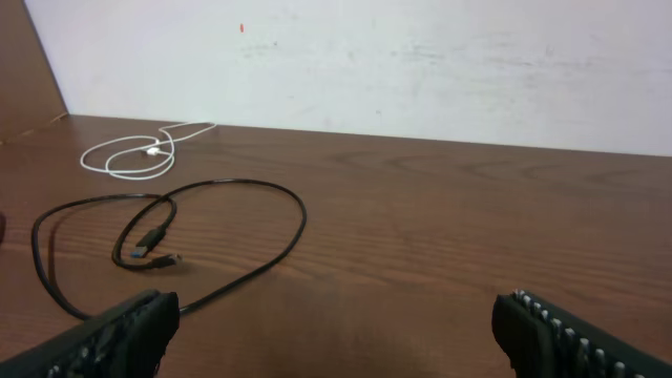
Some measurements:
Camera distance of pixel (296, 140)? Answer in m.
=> Looks like 0.585 m.
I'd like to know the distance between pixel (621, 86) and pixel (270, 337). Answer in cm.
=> Roughly 64.1 cm.
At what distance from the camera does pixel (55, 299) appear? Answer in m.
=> About 0.285 m.
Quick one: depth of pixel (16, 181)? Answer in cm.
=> Its depth is about 43.7 cm.
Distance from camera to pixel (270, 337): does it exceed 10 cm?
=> Yep
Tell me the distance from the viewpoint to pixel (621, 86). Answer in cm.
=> Close to 54.1 cm.
